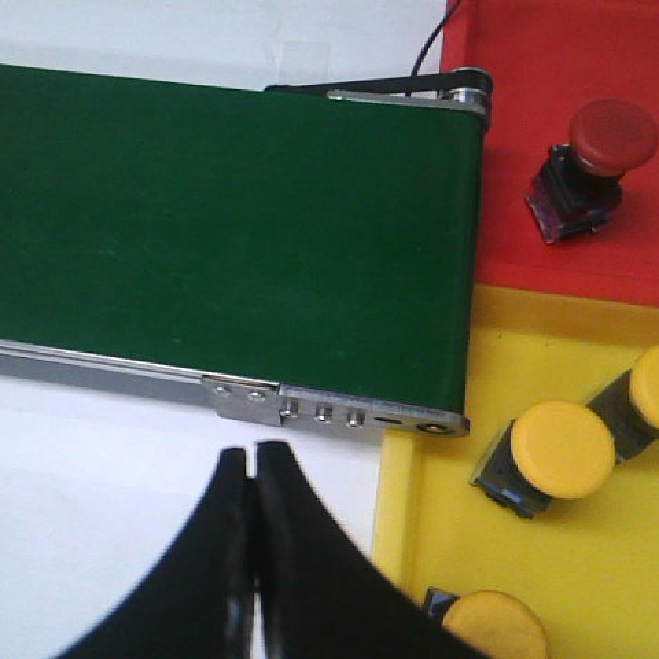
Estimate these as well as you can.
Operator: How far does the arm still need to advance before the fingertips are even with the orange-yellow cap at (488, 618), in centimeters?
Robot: 9.3 centimeters
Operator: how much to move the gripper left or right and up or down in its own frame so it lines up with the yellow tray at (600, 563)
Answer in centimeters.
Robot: right: 15.8 centimeters, down: 14.7 centimeters
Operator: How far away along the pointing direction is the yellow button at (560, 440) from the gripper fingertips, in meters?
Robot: 0.133 meters
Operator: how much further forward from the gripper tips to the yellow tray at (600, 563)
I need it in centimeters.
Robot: 15.8 centimeters
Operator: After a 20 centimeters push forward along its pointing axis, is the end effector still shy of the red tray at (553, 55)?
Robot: yes
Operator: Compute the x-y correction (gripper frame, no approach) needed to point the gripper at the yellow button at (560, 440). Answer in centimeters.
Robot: right: 11.7 centimeters, down: 6.8 centimeters
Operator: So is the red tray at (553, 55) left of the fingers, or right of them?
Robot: right
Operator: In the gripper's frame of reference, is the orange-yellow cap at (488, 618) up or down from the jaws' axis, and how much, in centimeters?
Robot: down: 11.7 centimeters
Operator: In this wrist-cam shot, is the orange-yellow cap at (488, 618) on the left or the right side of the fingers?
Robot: right
